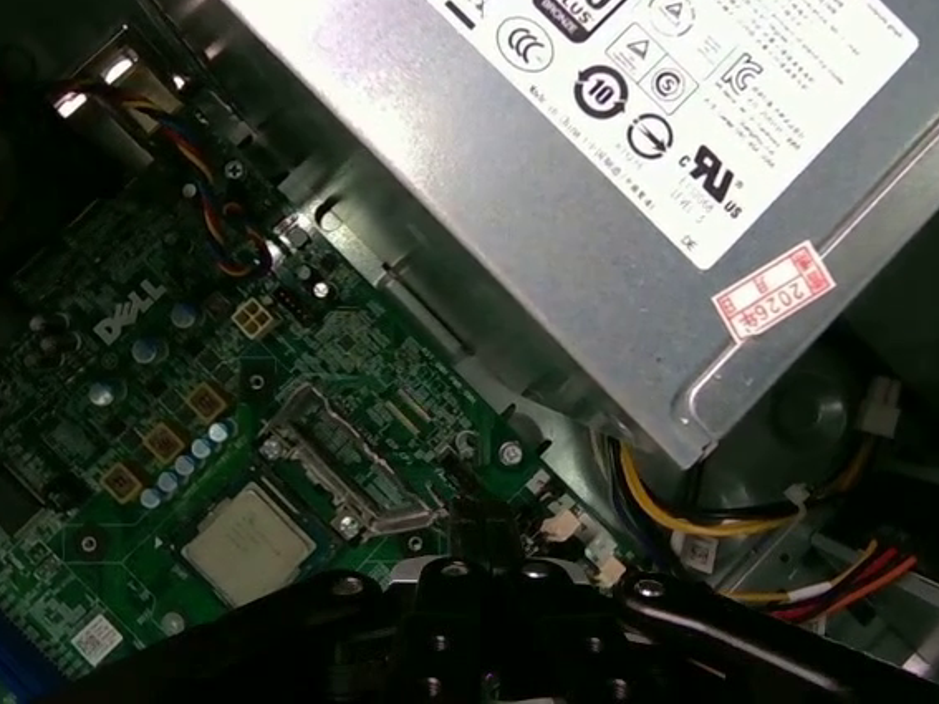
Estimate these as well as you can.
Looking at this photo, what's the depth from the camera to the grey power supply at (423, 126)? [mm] 81 millimetres
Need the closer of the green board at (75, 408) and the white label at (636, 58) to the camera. The white label
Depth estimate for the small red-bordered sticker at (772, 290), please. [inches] 3.2 inches
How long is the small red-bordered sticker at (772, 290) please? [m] 0.015 metres
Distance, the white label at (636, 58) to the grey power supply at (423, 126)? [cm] 2.8 centimetres
